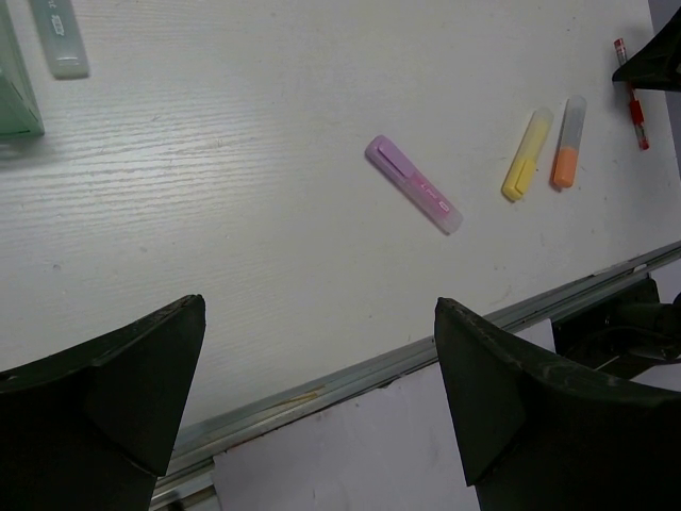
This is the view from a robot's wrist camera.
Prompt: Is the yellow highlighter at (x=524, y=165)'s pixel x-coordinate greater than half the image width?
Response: Yes

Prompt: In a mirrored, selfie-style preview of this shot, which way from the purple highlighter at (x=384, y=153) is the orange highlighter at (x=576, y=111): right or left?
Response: Left

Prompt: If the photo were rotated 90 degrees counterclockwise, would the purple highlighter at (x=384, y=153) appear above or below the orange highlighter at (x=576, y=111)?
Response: Below

